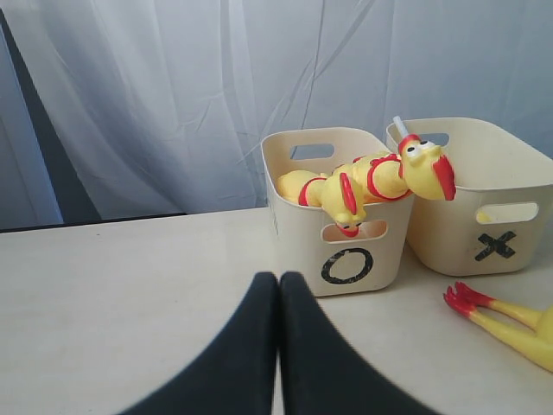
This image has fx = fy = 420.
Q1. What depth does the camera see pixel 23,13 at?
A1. about 0.762 metres

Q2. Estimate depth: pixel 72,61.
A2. about 0.799 metres

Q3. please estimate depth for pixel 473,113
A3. about 0.872 metres

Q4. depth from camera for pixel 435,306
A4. about 0.538 metres

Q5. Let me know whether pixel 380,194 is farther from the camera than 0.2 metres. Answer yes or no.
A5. yes

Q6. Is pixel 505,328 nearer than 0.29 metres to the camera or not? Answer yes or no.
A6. no

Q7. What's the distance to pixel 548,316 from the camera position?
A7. about 0.453 metres

